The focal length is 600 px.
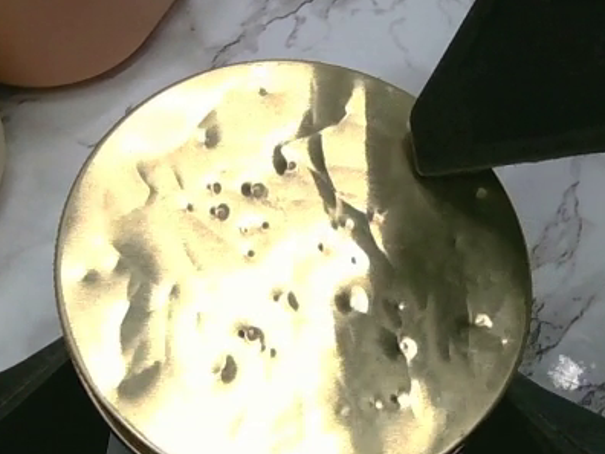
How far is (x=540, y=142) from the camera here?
0.082m

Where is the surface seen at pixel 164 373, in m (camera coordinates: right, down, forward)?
(-0.021, 0.022, 0.089)

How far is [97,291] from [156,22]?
13.0cm

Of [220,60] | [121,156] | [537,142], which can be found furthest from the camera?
[220,60]

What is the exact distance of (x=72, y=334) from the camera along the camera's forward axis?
0.299 ft

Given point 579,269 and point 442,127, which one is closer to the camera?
point 442,127

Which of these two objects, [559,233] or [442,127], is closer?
[442,127]

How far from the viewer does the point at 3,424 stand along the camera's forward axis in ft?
0.284

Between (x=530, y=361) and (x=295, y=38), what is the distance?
0.438 ft

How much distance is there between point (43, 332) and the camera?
0.158 m

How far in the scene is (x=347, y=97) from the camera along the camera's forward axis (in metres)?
0.117

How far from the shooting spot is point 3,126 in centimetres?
18.8

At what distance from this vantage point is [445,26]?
0.226 m

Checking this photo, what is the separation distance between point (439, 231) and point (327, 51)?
12.7 centimetres

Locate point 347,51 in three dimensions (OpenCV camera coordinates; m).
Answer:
(0.016, -0.061, 0.216)

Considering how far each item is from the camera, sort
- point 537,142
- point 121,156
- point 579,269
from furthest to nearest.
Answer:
1. point 579,269
2. point 121,156
3. point 537,142

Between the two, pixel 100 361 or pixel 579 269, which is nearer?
pixel 100 361

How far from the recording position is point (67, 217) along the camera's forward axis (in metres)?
0.100

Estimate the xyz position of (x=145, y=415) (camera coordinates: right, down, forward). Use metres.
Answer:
(-0.023, 0.028, 0.086)

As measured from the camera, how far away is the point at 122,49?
19.1 centimetres

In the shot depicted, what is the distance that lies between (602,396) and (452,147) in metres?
0.108

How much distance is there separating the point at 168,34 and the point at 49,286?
97 millimetres
